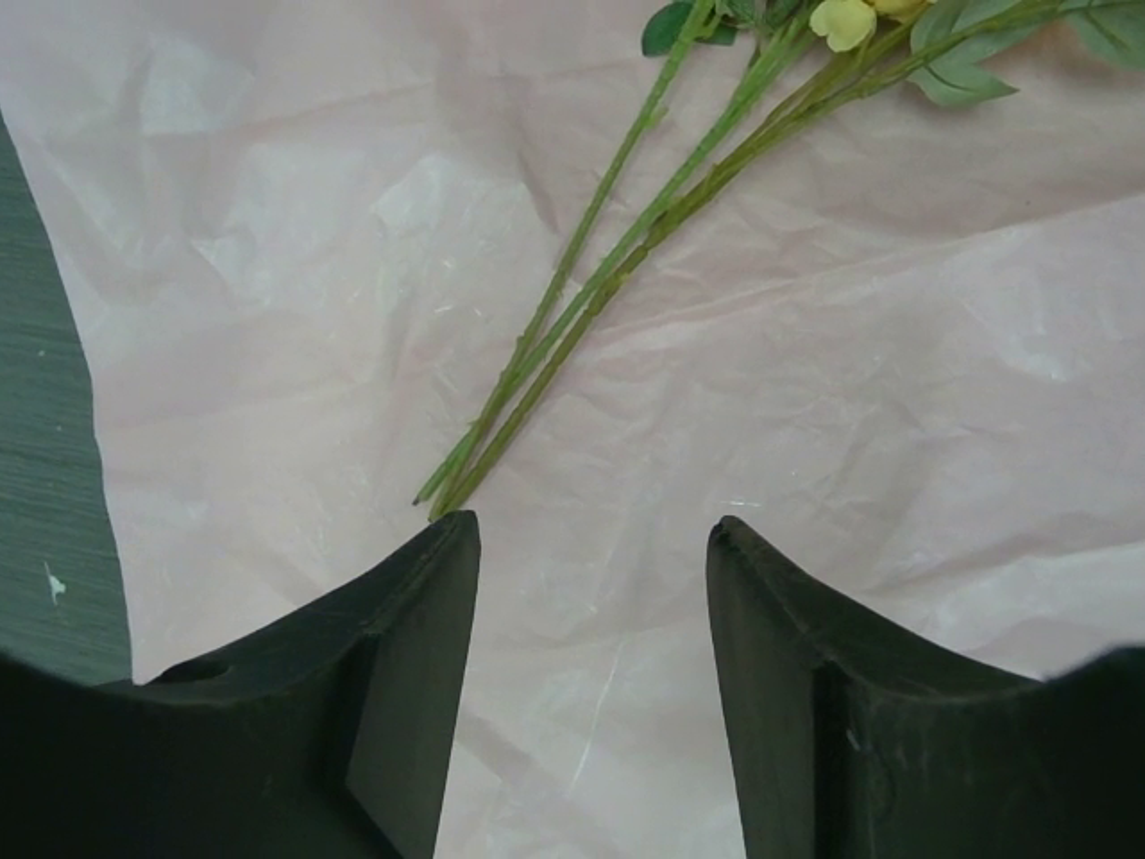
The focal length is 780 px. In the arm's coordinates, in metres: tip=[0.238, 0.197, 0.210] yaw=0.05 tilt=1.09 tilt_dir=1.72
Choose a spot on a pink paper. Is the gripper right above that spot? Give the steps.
Pink paper: at (983, 357)
Where the gripper would land: (681, 573)
Error right in the picture: about 0.131 m
Error up in the picture: about 0.088 m
Picture right, in the arm's axes = (cos(yaw), sin(yaw)) = (cos(0.05), sin(0.05)) = (0.999, 0.050)
Picture up, in the arm's axes = (-sin(yaw), cos(yaw)) = (-0.050, 0.999)
Move = error right * picture right + error up * picture up = 0.131 * (0.999, 0.050) + 0.088 * (-0.050, 0.999) = (0.126, 0.094) m
Target = tip + move = (0.238, 0.197) + (0.126, 0.094) = (0.364, 0.291) m
Length of the move = sqrt(0.126^2 + 0.094^2) = 0.157 m
Lined up (within 0.02 m)? 0.157 >= 0.02, so no
